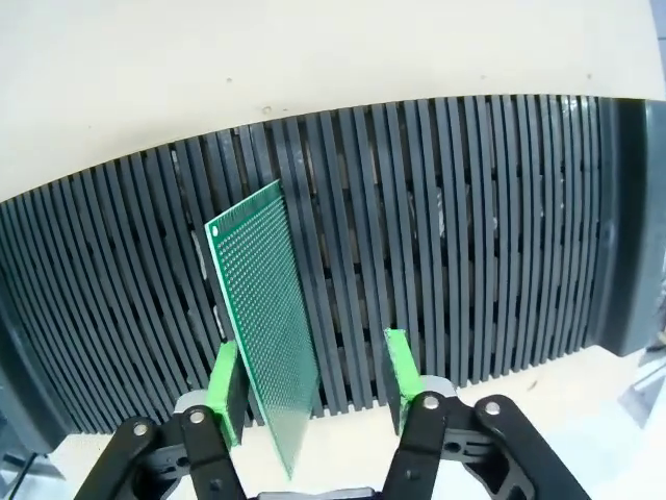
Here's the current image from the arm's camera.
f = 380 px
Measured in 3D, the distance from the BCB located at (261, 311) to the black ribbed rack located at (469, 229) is 0.119 m.
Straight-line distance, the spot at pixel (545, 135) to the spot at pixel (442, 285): 0.103 m.
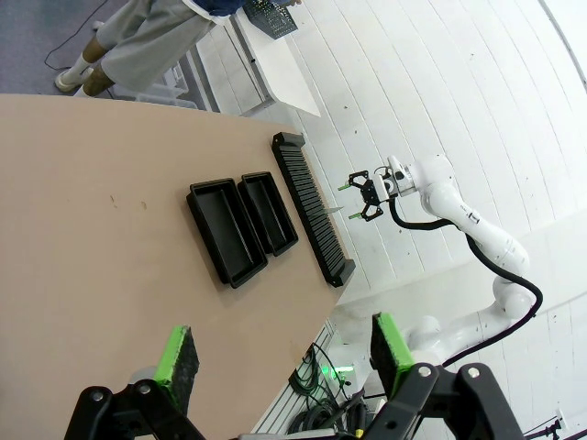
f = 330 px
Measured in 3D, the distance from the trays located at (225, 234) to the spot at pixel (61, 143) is 0.341 m.
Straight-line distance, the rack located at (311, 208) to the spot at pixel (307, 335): 0.390 m.
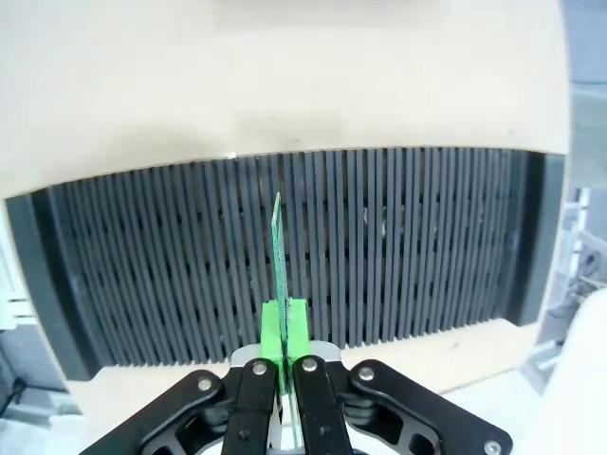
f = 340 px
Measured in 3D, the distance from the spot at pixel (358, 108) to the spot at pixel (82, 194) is 0.227 m.
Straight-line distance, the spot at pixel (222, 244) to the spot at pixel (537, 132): 0.321 m.
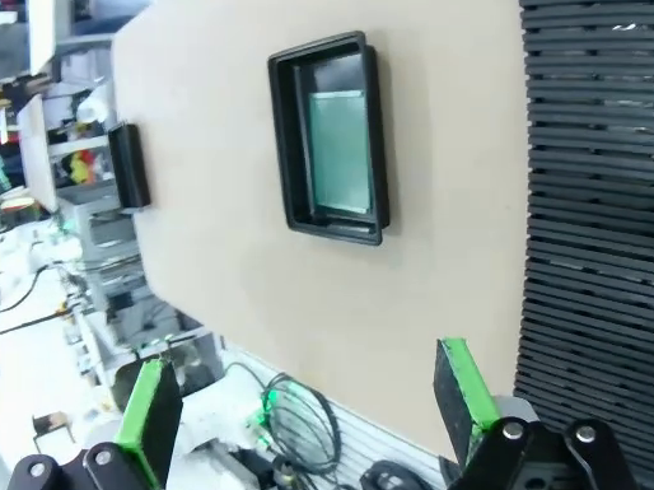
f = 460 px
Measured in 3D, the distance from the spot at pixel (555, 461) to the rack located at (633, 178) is 0.227 m.
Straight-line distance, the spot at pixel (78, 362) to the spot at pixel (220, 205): 2.104 m.
